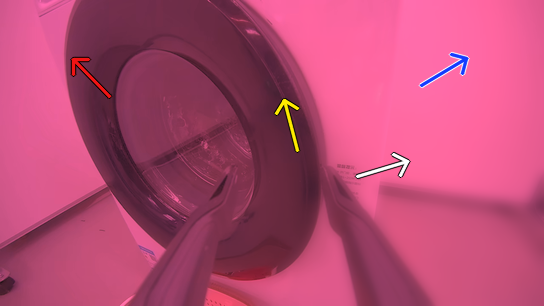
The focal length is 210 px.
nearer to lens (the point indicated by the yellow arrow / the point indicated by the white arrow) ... the point indicated by the yellow arrow
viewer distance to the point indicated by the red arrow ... 11.9in
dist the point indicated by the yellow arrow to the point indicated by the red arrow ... 13.8in
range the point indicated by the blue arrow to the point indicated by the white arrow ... 14.4in
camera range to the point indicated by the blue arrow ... 22.7in
